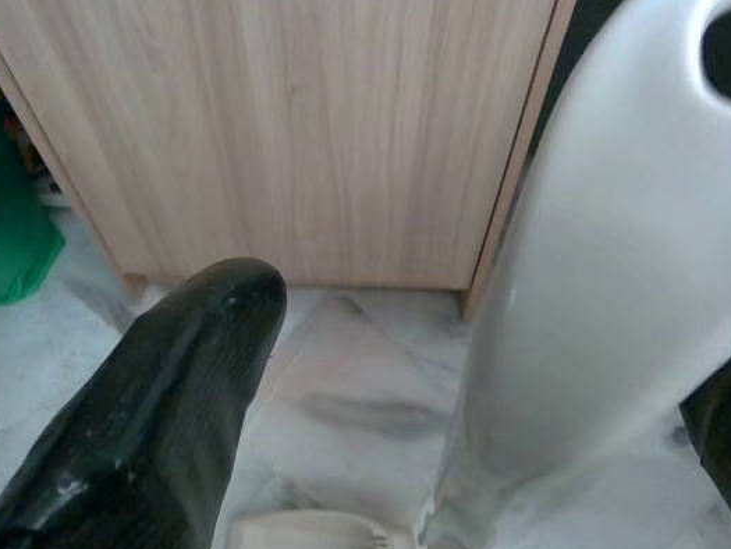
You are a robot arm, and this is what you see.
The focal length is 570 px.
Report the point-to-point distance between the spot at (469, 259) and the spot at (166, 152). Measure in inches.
~16.8 inches
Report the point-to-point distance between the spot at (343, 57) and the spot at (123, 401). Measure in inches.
~21.3 inches
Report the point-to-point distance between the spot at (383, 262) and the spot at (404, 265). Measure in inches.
~1.2 inches
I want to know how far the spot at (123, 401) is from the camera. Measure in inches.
~2.4 inches
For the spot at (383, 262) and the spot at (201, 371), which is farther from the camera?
The spot at (383, 262)
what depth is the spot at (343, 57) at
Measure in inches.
~21.8 inches
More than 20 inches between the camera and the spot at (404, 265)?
Yes
